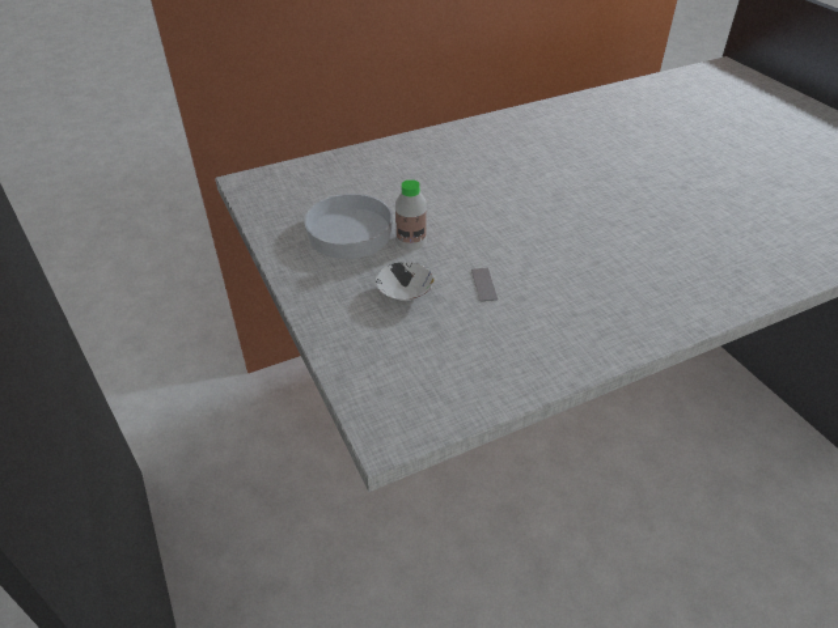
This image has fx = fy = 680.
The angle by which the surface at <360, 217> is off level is 0°.
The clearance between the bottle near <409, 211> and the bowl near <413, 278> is 2.7 inches.
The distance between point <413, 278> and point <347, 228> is 7.2 inches.
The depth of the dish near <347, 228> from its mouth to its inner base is 1.1 inches.
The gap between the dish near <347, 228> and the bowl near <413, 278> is 2.6 inches.
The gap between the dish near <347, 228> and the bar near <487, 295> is 6.1 inches.
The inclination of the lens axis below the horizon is 43°.
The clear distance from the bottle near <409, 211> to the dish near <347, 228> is 0.3 inches.
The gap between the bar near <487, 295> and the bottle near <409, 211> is 4.0 inches.
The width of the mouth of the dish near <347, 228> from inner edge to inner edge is 5.6 inches.
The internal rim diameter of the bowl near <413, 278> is 3.4 inches.
